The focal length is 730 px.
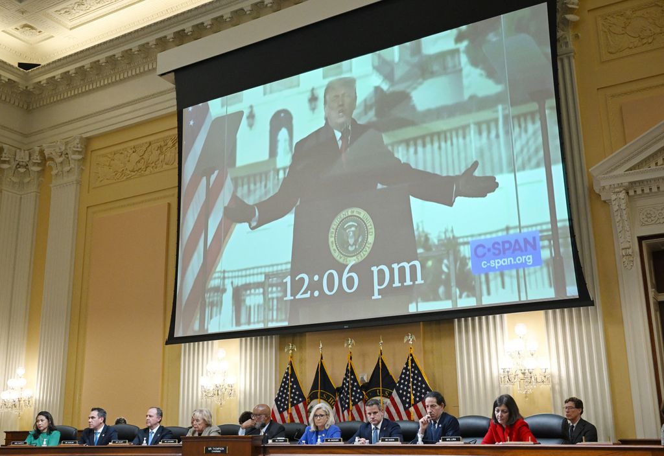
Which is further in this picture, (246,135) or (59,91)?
(59,91)

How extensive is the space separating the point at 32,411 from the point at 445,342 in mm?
6874

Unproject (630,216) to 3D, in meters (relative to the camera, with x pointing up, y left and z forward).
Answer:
(0.12, -3.07, 7.46)

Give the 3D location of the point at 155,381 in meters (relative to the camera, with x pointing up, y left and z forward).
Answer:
(-2.17, 2.50, 10.25)

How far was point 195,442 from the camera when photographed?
19.1ft

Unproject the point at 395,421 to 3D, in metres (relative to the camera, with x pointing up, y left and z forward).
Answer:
(-2.05, -0.67, 7.70)

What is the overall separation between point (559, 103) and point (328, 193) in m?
2.77

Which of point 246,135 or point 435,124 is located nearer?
point 435,124

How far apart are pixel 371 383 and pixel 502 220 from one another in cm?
250

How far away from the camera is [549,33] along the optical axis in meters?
7.61

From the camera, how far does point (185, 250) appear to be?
952cm

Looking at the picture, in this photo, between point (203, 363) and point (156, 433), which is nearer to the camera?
point (156, 433)

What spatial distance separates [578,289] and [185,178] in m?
5.39

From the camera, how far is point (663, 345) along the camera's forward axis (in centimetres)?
732

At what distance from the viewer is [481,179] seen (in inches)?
300

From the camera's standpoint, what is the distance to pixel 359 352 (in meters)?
8.66

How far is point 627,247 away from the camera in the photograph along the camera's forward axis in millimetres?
7320

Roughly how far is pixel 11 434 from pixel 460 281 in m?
6.49

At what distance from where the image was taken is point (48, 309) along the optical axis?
11.6 metres

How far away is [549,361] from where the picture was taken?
24.7ft

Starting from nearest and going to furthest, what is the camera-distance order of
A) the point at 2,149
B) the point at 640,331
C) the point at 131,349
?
the point at 640,331, the point at 131,349, the point at 2,149

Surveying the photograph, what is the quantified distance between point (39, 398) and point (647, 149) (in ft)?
30.6

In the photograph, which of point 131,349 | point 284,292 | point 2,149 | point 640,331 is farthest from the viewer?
point 2,149
